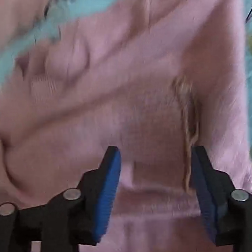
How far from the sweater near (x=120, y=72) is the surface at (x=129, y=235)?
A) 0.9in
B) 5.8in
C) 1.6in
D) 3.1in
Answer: B
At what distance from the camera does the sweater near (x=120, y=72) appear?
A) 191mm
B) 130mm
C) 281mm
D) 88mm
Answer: A
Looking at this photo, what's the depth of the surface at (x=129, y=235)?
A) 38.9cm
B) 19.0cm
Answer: B
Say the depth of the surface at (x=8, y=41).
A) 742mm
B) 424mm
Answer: B
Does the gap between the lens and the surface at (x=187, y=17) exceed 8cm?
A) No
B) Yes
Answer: B
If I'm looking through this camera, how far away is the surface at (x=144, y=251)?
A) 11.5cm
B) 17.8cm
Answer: B
